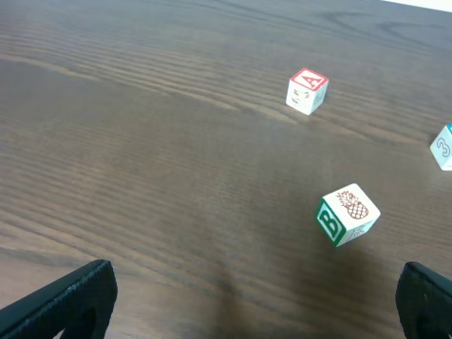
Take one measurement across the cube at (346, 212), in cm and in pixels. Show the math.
Actual size ≈ 3.9 cm
Opposite edges: (323, 228), (368, 198)
Size in the image = √((368 - 323)² + (228 - 198)²) = 54 px
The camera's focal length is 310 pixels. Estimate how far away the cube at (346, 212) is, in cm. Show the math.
Distance = focal length × actual size / size in the image = 310 × 3.9 / 54 = 22.4 cm
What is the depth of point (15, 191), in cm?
24.0
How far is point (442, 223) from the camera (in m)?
0.246
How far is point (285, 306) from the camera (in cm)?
20.0
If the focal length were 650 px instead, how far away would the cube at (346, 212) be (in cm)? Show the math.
Distance = focal length × actual size / size in the image = 650 × 3.9 / 54 = 46.9 cm
